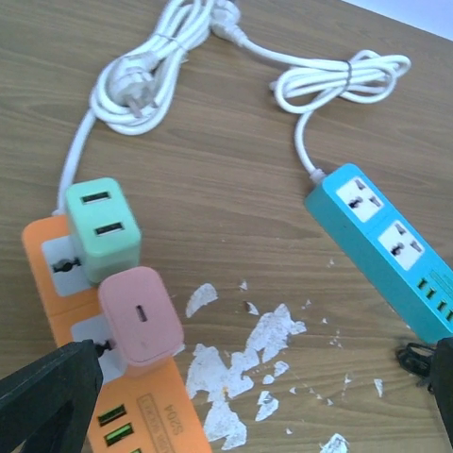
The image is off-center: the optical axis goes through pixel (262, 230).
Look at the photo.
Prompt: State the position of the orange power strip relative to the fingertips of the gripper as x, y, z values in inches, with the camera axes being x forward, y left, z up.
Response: (3.4, 2.3, -2.2)

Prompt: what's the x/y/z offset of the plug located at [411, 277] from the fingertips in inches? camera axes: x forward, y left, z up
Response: (7.4, -4.5, -0.1)

